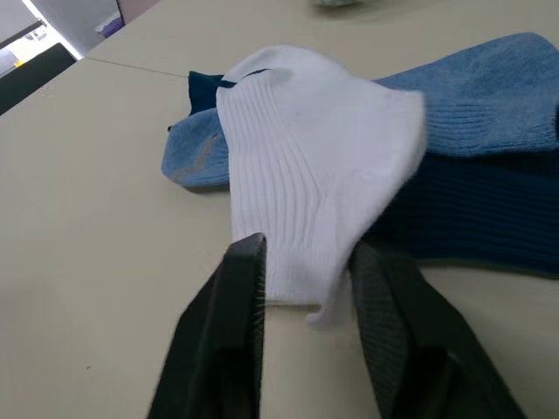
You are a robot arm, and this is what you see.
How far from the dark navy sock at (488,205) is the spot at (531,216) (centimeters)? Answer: That's roughly 1.3 centimeters.
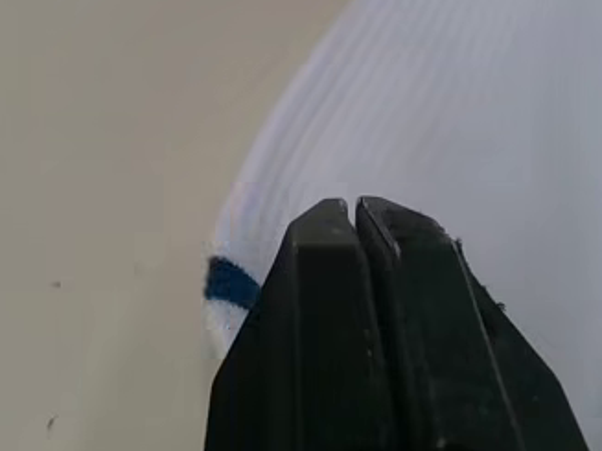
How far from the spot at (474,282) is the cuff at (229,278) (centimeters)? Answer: That's roughly 6.0 centimeters.
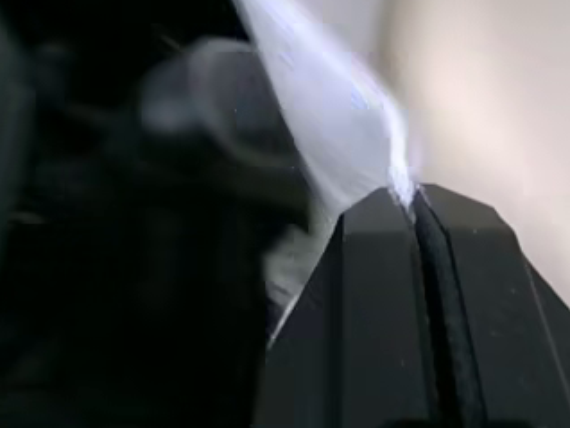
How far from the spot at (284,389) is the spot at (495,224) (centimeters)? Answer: That's roughly 2.9 centimeters.
